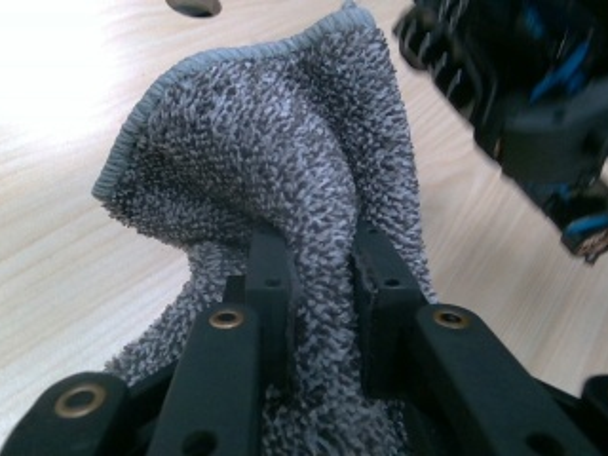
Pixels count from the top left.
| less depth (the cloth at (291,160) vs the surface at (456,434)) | The surface at (456,434) |
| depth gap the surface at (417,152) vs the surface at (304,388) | 25.8 centimetres |
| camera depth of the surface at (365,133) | 9.4 centimetres |
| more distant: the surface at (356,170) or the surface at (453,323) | The surface at (356,170) |
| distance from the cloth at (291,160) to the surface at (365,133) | 2.1 centimetres |
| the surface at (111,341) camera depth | 19.0 centimetres |
